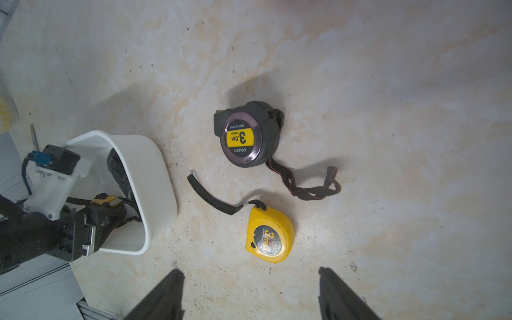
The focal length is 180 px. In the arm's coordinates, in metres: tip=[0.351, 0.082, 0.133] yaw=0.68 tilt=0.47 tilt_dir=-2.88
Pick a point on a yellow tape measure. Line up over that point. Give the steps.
Yellow tape measure: at (270, 238)
Spot straight below the gripper: (299, 189)
Error right in the image ≈ -0.025 m
Error up in the image ≈ -0.050 m
Image right, in the arm's axes = (cos(yaw), sin(yaw)) = (cos(0.68), sin(0.68)) = (0.778, 0.629)
Image up, in the arm's axes = (-sin(yaw), cos(yaw)) = (-0.629, 0.778)
Move = error right × image right + error up × image up = -0.025 × (0.778, 0.629) + (-0.050) × (-0.629, 0.778) = (0.012, -0.055) m
Goal = tip + move = (0.351, 0.082) + (0.012, -0.055) = (0.363, 0.027) m
Distance to move = √(0.012² + (-0.055)²) = 0.056 m
Lined up already (within 0.02 m)? 0.056 ≥ 0.02, so no
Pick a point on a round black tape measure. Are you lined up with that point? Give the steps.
Round black tape measure: at (245, 135)
Spot straight below the gripper: (299, 189)
Error right in the image ≈ -0.048 m
Error up in the image ≈ 0.057 m
Image right, in the arm's axes = (cos(yaw), sin(yaw)) = (cos(0.68), sin(0.68)) = (0.778, 0.629)
Image up, in the arm's axes = (-sin(yaw), cos(yaw)) = (-0.629, 0.778)
Move = error right × image right + error up × image up = -0.048 × (0.778, 0.629) + 0.057 × (-0.629, 0.778) = (-0.073, 0.014) m
Goal = tip + move = (0.351, 0.082) + (-0.073, 0.014) = (0.278, 0.096) m
Distance to move = √((-0.073)² + 0.014²) = 0.074 m
Lined up (within 0.02 m)? 0.074 ≥ 0.02, so no
